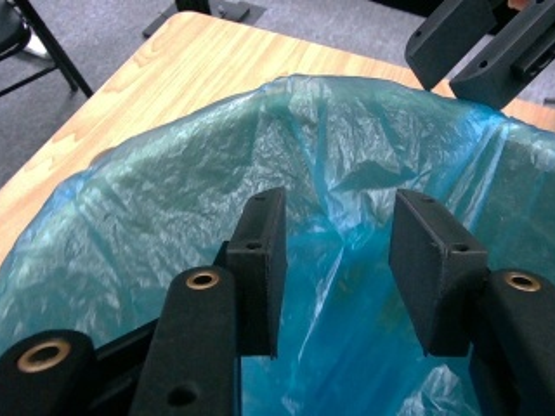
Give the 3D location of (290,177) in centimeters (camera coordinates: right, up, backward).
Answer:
(0.5, 1.1, -14.2)

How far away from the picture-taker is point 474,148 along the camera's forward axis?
0.426 feet

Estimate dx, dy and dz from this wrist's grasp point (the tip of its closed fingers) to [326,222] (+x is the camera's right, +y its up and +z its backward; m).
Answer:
(0.001, 0.002, -0.032)

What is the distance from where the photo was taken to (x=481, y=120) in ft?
0.422

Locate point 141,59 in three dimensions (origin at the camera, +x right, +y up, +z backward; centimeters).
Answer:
(-16.4, 18.0, -46.8)

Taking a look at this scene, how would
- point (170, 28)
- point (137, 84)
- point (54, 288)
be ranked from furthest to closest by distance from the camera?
point (170, 28)
point (137, 84)
point (54, 288)

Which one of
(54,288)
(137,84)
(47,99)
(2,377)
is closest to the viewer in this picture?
(2,377)

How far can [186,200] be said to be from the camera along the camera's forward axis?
13.5 cm

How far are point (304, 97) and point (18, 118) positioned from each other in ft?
4.765

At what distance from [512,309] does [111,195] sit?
117 millimetres

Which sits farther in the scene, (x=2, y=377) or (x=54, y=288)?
(x=54, y=288)

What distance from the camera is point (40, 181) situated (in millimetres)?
386

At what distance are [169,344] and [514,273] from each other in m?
0.061

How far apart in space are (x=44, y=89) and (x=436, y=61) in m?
1.512

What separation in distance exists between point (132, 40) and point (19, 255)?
1559 millimetres

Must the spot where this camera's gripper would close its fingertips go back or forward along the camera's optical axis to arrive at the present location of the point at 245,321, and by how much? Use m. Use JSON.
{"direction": "back", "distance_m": 0.036}

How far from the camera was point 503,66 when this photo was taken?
0.403 ft

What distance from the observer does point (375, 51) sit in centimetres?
126.2

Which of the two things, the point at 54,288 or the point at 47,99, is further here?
the point at 47,99

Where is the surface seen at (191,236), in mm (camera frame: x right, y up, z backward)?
(-30, -10, -135)

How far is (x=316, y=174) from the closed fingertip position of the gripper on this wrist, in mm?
36

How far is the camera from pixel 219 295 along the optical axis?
0.221ft

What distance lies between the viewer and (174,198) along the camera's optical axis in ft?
0.437

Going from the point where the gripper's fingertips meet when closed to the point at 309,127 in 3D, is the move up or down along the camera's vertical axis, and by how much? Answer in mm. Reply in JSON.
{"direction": "up", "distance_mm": 37}

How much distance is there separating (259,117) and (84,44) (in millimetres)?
1619

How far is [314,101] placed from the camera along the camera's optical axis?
0.138 m
